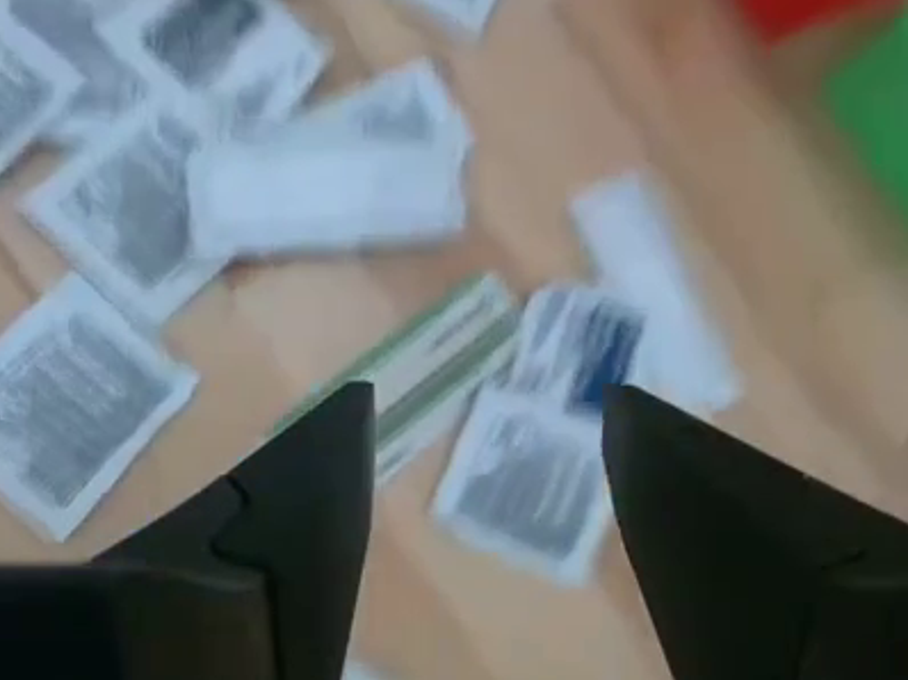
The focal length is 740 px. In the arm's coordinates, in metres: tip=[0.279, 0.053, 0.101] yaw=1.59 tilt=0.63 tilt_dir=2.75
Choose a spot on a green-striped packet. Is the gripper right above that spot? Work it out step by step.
Green-striped packet: at (452, 347)
Where the gripper would land: (346, 427)
Error right in the image ~ 0.033 m
Error up in the image ~ 0.024 m
Image right, in the arm's axes = (cos(yaw), sin(yaw)) = (cos(1.59), sin(1.59)) = (-0.019, 1.000)
Image up, in the arm's axes = (-sin(yaw), cos(yaw)) = (-1.000, -0.019)
Move = error right * image right + error up * image up = 0.033 * (-0.019, 1.000) + 0.024 * (-1.000, -0.019) = (-0.025, 0.033) m
New position = tip + move = (0.279, 0.053) + (-0.025, 0.033) = (0.254, 0.086) m
Length of the move = sqrt((-0.025)**2 + 0.033**2) = 0.041 m
Lined up (within 0.02 m)? 0.041 >= 0.02, so no
